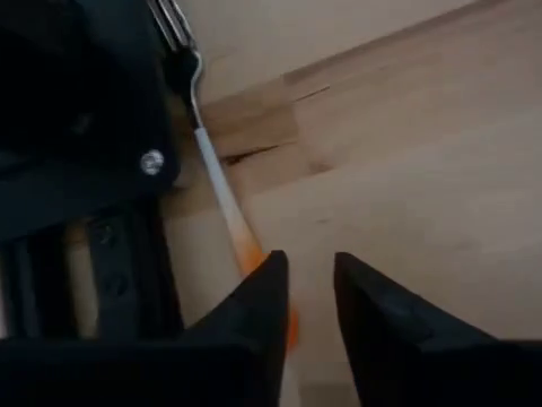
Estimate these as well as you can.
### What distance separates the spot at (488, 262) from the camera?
14.0 cm.

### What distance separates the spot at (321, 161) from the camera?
16.0 cm.

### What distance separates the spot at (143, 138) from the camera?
15.6 cm.

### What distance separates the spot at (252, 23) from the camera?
17.1 cm.

